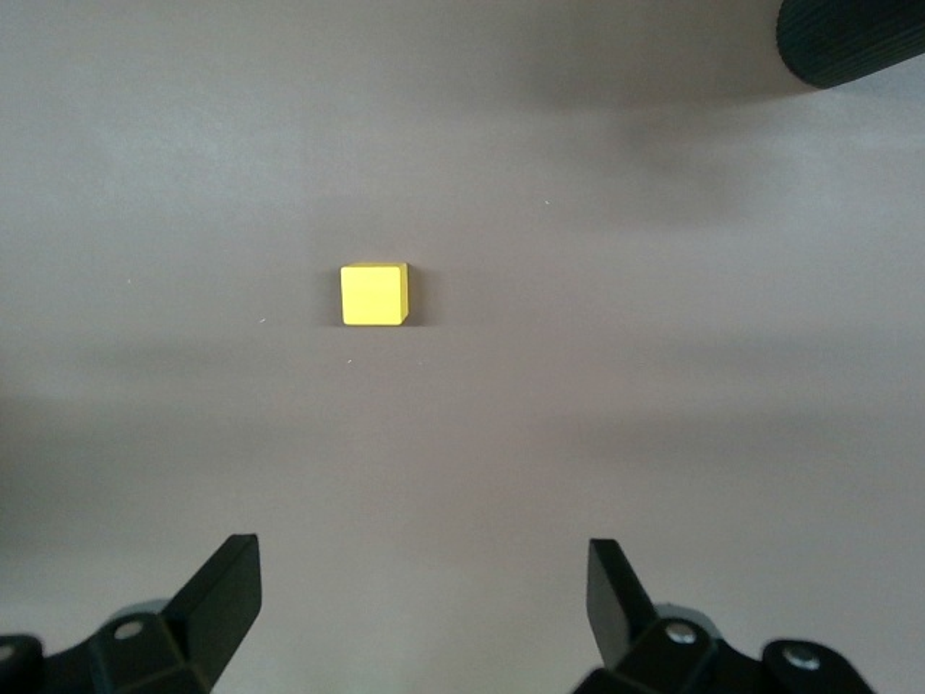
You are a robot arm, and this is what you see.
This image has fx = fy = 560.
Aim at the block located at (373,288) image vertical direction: Up.
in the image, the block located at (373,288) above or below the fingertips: Above.
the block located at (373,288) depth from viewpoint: 18.5 inches.
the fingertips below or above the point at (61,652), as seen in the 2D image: Above.
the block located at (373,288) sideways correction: Left: 2.5 inches.
